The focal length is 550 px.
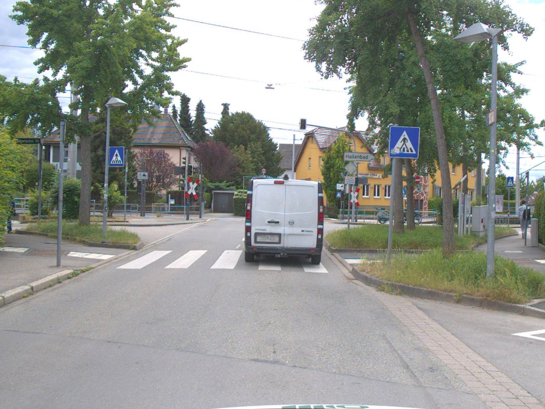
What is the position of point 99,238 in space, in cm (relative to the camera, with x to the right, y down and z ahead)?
(-514, 97, 1661)

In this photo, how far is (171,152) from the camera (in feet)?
219

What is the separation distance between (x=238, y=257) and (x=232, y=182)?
162ft

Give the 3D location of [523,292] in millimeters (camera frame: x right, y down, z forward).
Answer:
(3585, 1196, 7712)

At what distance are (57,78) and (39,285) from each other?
13.1 meters

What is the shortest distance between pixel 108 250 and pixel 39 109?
729cm

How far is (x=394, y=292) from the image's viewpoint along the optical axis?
928 cm

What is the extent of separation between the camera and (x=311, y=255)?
12817 millimetres

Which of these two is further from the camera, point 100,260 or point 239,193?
point 239,193

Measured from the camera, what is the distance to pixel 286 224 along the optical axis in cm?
1235

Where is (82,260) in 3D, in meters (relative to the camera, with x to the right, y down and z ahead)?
(-4.40, 1.23, 12.94)

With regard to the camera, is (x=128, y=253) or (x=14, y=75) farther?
(x=14, y=75)

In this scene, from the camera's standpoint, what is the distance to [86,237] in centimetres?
1725

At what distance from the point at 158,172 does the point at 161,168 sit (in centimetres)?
798

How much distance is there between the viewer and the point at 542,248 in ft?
58.2

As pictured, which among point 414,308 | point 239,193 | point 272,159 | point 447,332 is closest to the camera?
point 447,332

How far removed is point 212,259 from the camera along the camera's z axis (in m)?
13.6

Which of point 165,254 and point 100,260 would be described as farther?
point 165,254

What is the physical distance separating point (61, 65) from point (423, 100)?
1239 centimetres

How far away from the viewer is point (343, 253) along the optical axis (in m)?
15.6

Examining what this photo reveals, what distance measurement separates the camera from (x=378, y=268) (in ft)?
35.9

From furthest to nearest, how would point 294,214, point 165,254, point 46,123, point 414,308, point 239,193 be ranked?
point 239,193 > point 46,123 > point 165,254 > point 294,214 > point 414,308

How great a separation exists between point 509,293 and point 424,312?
1265 millimetres
